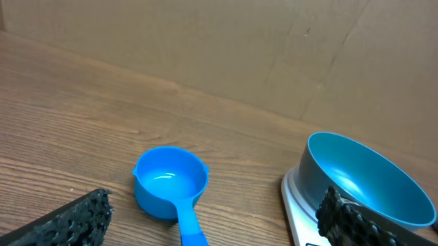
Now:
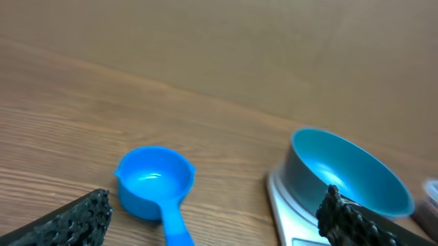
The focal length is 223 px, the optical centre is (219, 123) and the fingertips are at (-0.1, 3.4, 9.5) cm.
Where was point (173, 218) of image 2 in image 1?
[188, 218]
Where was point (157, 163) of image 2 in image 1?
[172, 163]
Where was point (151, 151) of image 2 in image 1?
[167, 151]
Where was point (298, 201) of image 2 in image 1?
[313, 206]
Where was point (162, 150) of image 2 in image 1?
[177, 151]
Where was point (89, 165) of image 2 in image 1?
[106, 163]
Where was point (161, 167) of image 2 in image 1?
[176, 167]
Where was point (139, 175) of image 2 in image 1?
[154, 175]
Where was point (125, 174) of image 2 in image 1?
[141, 173]
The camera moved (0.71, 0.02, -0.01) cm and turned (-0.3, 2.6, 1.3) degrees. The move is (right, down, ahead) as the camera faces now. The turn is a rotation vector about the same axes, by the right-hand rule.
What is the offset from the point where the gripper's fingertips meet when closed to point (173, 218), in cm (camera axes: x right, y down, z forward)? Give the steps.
Same point in image 1: (188, 218)
Lens distortion: small
Corrected for the turn = (188, 218) rotated by (0.3, -2.6, -1.3) degrees = (180, 218)
Parallax in x = 180 - 173 = 7 px, too small to triangulate
Estimated depth ~ 21.8 cm
Right of the camera = (x - centre x) * depth / focal length = (173 - 219) * 21.8 / 223 = -4.5 cm
Down from the camera = (y - centre y) * depth / focal length = (218 - 123) * 21.8 / 223 = 9.3 cm
Offset = (right, down, depth) - fingertips = (-4.5, 9.3, 21.8) - (-0.1, 3.4, 9.5) = (-4.4, 5.9, 12.3) cm
Would the fingertips close on that exact spot? no
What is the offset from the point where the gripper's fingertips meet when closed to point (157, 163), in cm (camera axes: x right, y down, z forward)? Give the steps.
Same point in image 1: (172, 163)
Lens distortion: small
Corrected for the turn = (172, 163) rotated by (0.3, -2.6, -1.3) degrees = (162, 163)
Parallax in x = 162 - 157 = 5 px, too small to triangulate
Estimated depth ~ 30.2 cm
Right of the camera = (x - centre x) * depth / focal length = (157 - 219) * 30.2 / 223 = -8.4 cm
Down from the camera = (y - centre y) * depth / focal length = (163 - 123) * 30.2 / 223 = 5.4 cm
Offset = (right, down, depth) - fingertips = (-8.4, 5.4, 30.2) - (-0.1, 3.4, 9.5) = (-8.3, 2.0, 20.7) cm
Would the fingertips close on that exact spot? no
